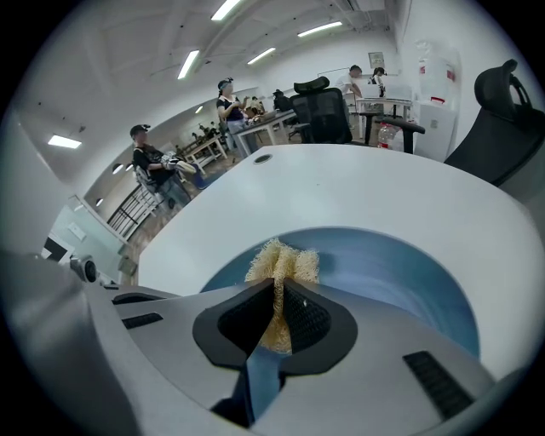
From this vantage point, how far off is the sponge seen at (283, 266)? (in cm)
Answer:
11.4 cm
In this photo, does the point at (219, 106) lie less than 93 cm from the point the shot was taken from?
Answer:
No
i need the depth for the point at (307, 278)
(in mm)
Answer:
111 mm
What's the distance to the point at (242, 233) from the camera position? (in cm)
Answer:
19.6 cm
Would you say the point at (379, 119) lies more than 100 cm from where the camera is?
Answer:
Yes
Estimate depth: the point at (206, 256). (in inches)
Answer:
7.3 in
